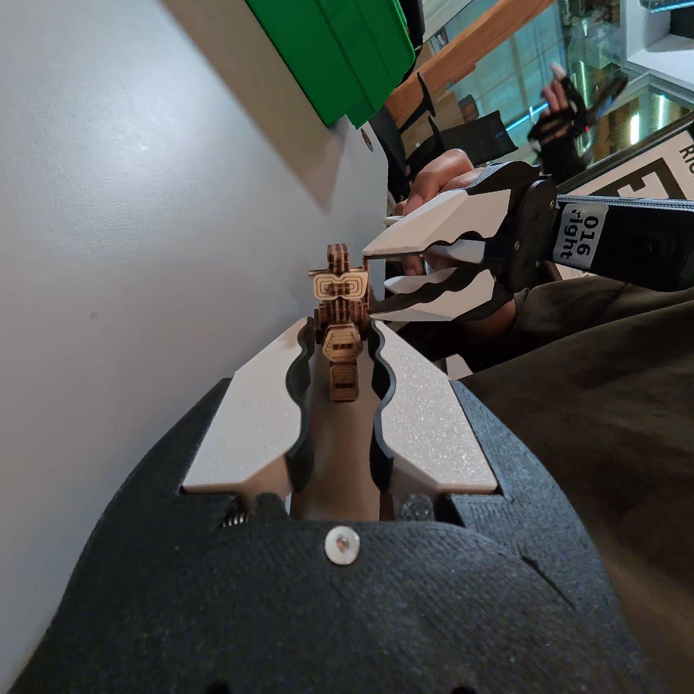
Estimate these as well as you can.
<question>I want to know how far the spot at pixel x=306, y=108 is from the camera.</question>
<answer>11.3 in from the camera.</answer>
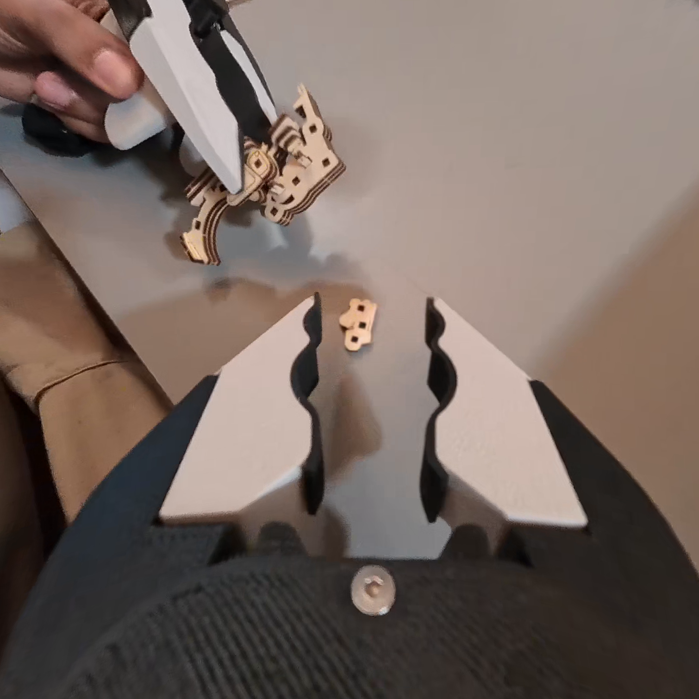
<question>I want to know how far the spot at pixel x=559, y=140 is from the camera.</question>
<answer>8.3 in from the camera.</answer>
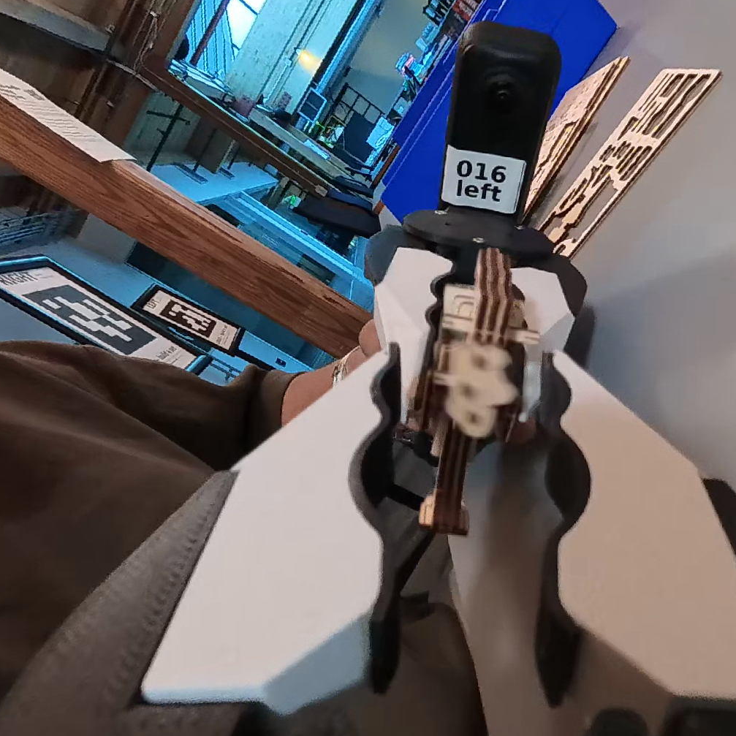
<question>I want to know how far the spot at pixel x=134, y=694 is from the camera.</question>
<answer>2.6 in from the camera.</answer>
